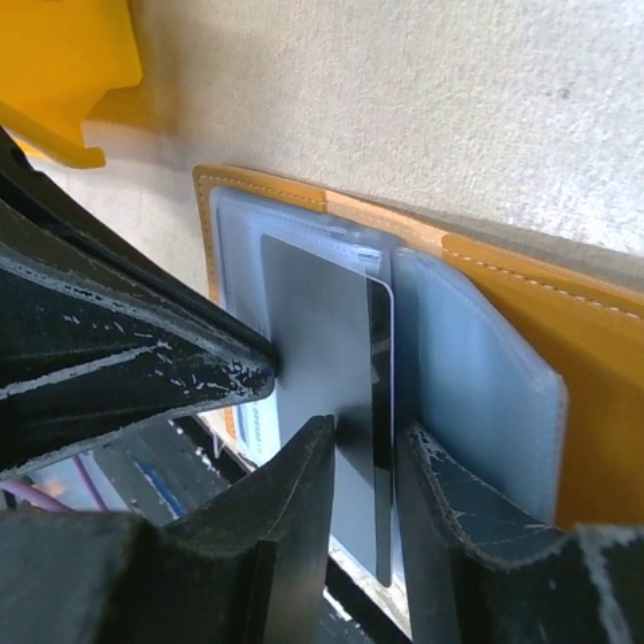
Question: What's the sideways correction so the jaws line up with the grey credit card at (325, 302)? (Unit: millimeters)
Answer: 9 millimeters to the left

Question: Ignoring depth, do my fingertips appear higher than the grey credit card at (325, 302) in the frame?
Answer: No

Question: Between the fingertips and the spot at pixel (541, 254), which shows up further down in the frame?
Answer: The fingertips

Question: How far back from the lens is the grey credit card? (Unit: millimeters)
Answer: Roughly 140 millimeters

